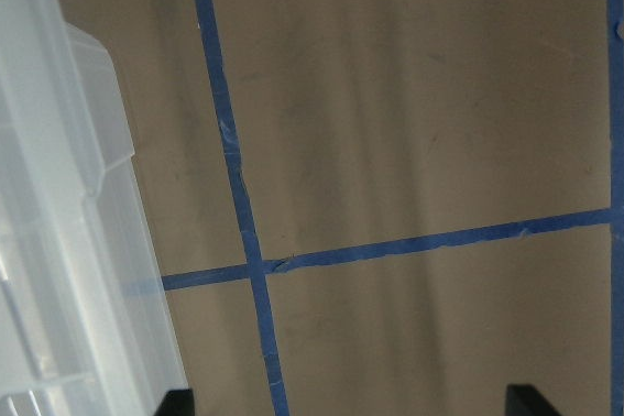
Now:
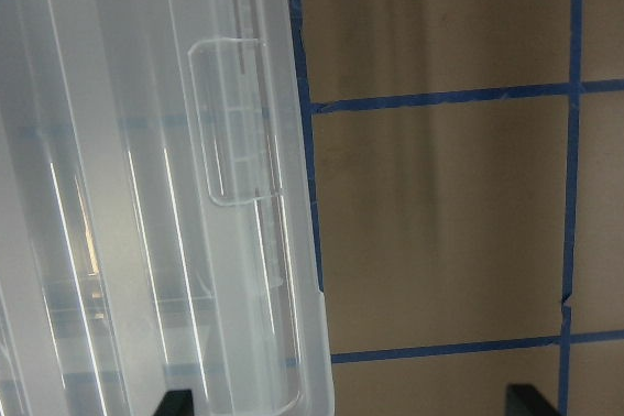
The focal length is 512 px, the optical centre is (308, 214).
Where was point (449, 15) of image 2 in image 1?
[442, 135]
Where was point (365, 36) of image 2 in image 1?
[329, 171]
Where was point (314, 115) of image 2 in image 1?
[268, 275]
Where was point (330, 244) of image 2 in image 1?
out of view
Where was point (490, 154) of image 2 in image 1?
[508, 305]
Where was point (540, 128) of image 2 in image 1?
[575, 268]
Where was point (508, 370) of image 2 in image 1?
out of view
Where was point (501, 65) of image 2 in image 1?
[517, 193]
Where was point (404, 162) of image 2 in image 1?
[394, 324]
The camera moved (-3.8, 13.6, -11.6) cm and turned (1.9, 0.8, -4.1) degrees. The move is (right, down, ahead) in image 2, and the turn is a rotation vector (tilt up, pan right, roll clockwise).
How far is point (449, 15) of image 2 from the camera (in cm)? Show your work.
Match in image 1: (442, 135)
Lens distortion: small
With the camera's turn undone = (442, 135) rotated by (-1.9, -0.8, 4.1) degrees = (438, 162)
Shift in y = 162 − 15 = 147 px
Pixels from centre = 162 − 214 = -52 px
Depth = (focal length × move down − pixels from centre × move ahead) ÷ shift = (512 × 13.6 − (-52) × (-11.6)) ÷ 147 = (6963.2 − 603.2) ÷ 147 = 6360 ÷ 147 = 43.3 cm
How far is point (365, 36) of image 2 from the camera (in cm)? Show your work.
Match in image 1: (329, 171)
Lens distortion: small
With the camera's turn undone = (329, 171) rotated by (-1.9, -0.8, 4.1) degrees = (324, 189)
Shift in y = 189 − 36 = 153 px
Pixels from centre = 189 − 214 = -25 px
Depth = (focal length × move down − pixels from centre × move ahead) ÷ shift = (512 × 13.6 − (-25) × (-11.6)) ÷ 153 = (6963.2 − 290) ÷ 153 = 6673.2 ÷ 153 = 43.6 cm
